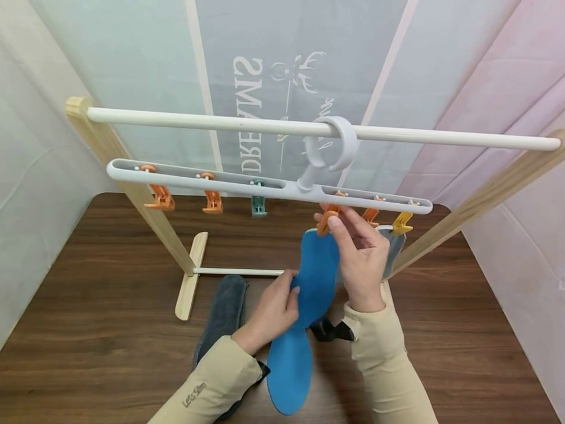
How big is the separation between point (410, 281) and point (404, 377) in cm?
33.0

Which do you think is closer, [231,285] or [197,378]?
[197,378]

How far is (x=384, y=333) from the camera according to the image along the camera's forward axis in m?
0.317

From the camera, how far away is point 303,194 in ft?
0.978

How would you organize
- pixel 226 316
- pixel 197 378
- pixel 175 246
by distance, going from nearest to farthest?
pixel 197 378 < pixel 175 246 < pixel 226 316

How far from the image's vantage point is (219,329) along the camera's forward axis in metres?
0.522

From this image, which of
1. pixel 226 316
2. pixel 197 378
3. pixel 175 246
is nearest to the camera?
pixel 197 378

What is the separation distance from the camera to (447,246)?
712 mm

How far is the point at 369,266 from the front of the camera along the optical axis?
0.315m

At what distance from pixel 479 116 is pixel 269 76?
426mm

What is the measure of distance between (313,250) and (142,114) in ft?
0.904

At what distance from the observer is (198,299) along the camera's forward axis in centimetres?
57.0

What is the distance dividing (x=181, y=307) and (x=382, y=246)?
42.5 centimetres

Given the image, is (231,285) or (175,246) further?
(231,285)

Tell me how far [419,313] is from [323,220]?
0.402 m

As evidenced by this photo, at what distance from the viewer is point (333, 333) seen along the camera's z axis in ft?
1.122

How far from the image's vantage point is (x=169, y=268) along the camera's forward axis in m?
0.616

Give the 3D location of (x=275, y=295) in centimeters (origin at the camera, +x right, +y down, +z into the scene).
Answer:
(-1.0, 13.8, 40.3)

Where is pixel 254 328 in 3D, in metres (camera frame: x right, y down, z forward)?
(-0.039, 0.180, 0.377)

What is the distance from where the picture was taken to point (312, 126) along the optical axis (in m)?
0.235

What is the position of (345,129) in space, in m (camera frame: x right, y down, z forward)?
(0.052, -0.076, 0.225)

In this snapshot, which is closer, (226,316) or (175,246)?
(175,246)

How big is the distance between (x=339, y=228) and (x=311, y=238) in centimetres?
6.8
